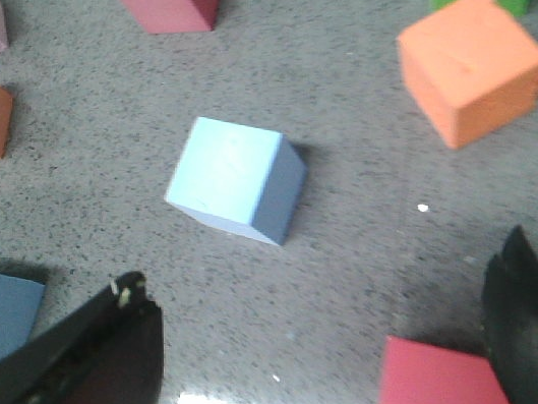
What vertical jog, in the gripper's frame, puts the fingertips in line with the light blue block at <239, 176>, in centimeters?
4.0 cm down
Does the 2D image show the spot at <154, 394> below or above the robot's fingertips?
below
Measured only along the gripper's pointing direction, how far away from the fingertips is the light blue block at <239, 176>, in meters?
0.181 m
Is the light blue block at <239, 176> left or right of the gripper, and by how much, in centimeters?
4.5 cm to the left
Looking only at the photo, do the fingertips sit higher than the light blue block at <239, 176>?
no
